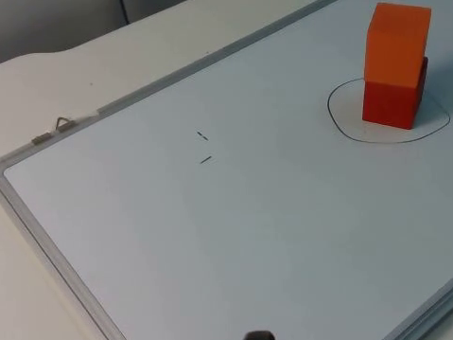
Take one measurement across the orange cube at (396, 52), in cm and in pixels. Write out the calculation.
Physical span ≈ 10.8 cm
Edges: (389, 125), (401, 5)
Apparent span = √((401 - 389)² + (125 - 5)²) = 121 px
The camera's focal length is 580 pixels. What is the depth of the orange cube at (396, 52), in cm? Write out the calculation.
Depth = focal length · physical span / apparent span = 580 · 10.8 / 121 = 51.8 cm
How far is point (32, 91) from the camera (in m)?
0.641
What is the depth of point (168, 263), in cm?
46.9
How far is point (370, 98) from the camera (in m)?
0.544
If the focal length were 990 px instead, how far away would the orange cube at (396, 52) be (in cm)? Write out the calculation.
Depth = focal length · physical span / apparent span = 990 · 10.8 / 121 = 88.4 cm
